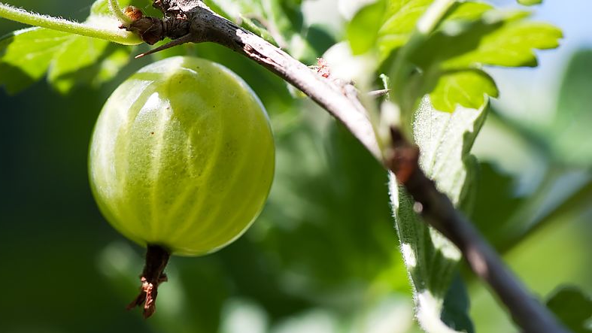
The span of the gooseberry from edge to edge is 18 mm.
As far as I can tell, the green leaf at pixel x=421, y=237 is 102 mm from the camera.
The photo places the gooseberry at a depth of 102 mm.
